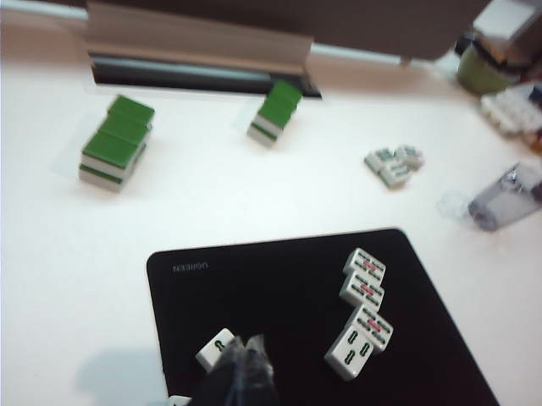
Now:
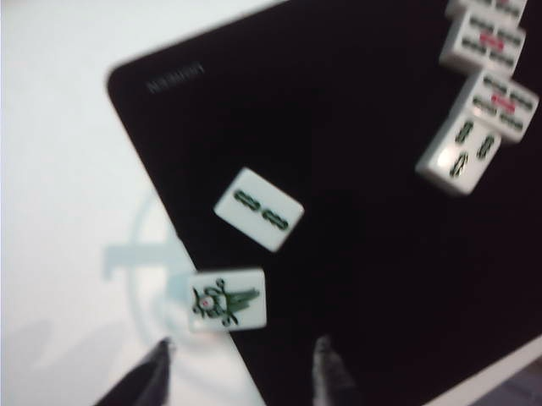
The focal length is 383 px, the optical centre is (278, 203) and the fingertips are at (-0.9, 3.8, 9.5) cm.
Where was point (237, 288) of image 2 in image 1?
out of view
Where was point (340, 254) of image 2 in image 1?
out of view
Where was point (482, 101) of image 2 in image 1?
[362, 321]
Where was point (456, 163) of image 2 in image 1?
[348, 355]
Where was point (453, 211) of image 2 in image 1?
[345, 389]
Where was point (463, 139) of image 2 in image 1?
[352, 341]
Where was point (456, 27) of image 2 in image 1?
[348, 278]
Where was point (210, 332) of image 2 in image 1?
out of view
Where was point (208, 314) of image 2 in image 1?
out of view
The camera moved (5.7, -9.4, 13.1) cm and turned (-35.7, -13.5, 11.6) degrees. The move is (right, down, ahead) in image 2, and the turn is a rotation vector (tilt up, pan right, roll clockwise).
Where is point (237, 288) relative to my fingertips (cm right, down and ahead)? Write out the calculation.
In image 1: out of view, so can't triangulate
Estimated depth ≈ 21.7 cm
Right of the camera = (x - centre x) * depth / focal length = (237 - 278) * 21.7 / 383 = -2.3 cm
Down from the camera = (y - centre y) * depth / focal length = (288 - 203) * 21.7 / 383 = 4.8 cm
Offset = (right, down, depth) - fingertips = (-2.3, 4.8, 21.7) - (-0.9, 3.8, 9.5) = (-1.4, 1.0, 12.2) cm
Would closing now pinch that exact spot? no
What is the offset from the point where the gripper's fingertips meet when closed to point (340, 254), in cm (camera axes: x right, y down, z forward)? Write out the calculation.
In image 1: out of view, so can't triangulate
Estimated depth ≈ 24.8 cm
Right of the camera = (x - centre x) * depth / focal length = (340 - 278) * 24.8 / 383 = 4.0 cm
Down from the camera = (y - centre y) * depth / focal length = (254 - 203) * 24.8 / 383 = 3.3 cm
Offset = (right, down, depth) - fingertips = (4.0, 3.3, 24.8) - (-0.9, 3.8, 9.5) = (4.9, -0.5, 15.3) cm
Would closing now pinch that exact spot? no
